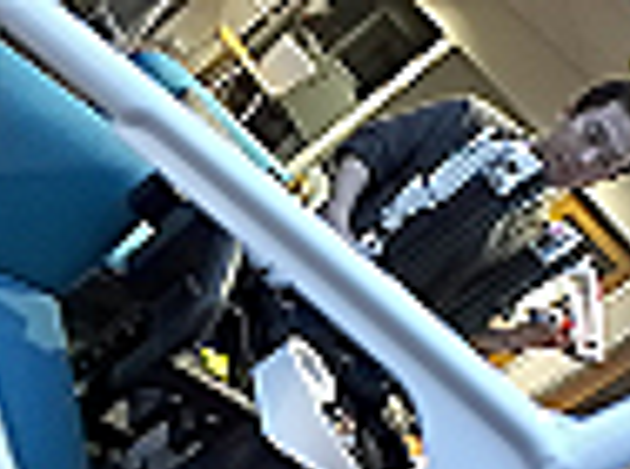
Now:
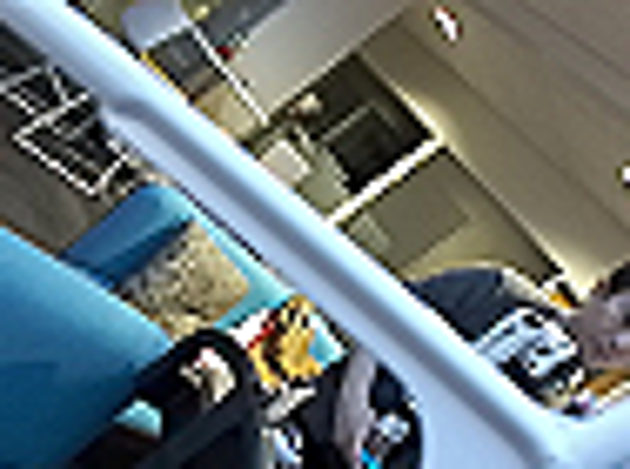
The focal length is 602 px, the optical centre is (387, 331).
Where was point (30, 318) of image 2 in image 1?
[30, 133]
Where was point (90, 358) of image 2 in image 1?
[90, 180]
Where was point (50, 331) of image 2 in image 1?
[50, 149]
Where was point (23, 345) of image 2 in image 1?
[26, 160]
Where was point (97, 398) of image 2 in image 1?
[99, 222]
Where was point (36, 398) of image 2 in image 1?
[43, 217]
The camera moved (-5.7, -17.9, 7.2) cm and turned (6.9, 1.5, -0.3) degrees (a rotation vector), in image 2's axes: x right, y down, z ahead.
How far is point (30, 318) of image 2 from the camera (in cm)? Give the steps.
In image 1: (30, 133)
Lens distortion: small
Corrected for the turn = (30, 133) rotated by (-6.9, -1.5, 0.3) degrees = (21, 206)
Disparity in y = 206 - 318 = -112 px
Pixels from centre = 206 - 331 = -125 px
Depth = (focal length · move down - pixels from centre · move ahead) / disparity = (602 · (-17.9) - (-125) · 7.2) / (-112) = (-10775.8 - (-900)) / (-112) = -9875.8 / (-112) = 88.2 cm
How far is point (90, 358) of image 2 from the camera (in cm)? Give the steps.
In image 1: (90, 180)
Lens distortion: small
Corrected for the turn = (90, 180) rotated by (-6.9, -1.5, 0.3) degrees = (78, 252)
Disparity in y = 252 - 358 = -106 px
Pixels from centre = 252 - 331 = -79 px
Depth = (focal length · move down - pixels from centre · move ahead) / disparity = (602 · (-17.9) - (-79) · 7.2) / (-106) = (-10775.8 - (-568.8)) / (-106) = -10207 / (-106) = 96.3 cm
